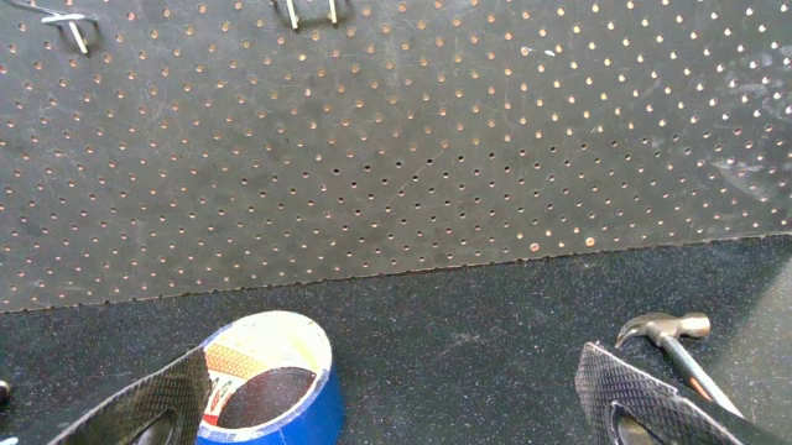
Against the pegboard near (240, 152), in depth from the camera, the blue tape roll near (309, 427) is closer.
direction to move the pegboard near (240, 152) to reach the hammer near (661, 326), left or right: right
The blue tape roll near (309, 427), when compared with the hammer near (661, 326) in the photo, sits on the left.
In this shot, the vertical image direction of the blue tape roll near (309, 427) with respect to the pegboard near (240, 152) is down.
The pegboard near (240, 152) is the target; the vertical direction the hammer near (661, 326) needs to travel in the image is up.
